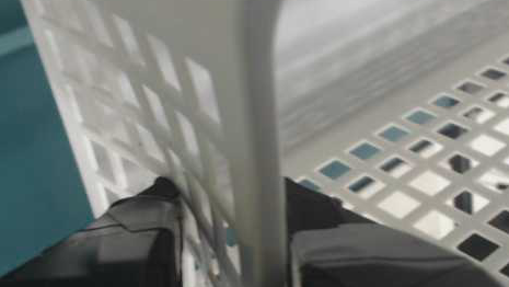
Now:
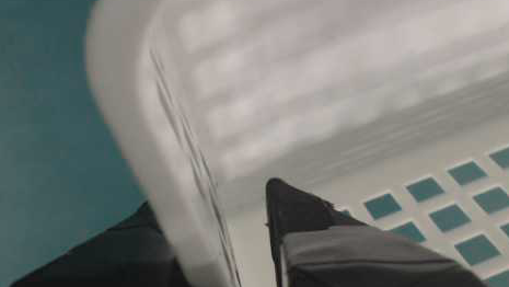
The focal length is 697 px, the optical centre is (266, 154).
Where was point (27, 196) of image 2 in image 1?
out of view
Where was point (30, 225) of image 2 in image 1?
out of view
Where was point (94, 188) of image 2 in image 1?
out of view
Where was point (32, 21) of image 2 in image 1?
out of view
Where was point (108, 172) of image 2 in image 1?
out of view
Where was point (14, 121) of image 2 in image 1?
out of view
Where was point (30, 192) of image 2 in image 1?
out of view
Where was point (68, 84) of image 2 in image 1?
out of view
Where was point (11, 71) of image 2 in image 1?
out of view
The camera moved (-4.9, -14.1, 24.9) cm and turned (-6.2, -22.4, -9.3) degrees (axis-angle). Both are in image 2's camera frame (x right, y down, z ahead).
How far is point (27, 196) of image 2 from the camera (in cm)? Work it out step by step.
Match in image 1: out of view, so can't triangulate
Depth by eye ≈ 22.7 cm
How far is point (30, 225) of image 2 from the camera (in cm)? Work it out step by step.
Match in image 1: out of view, so can't triangulate
Depth by eye ≈ 23.1 cm
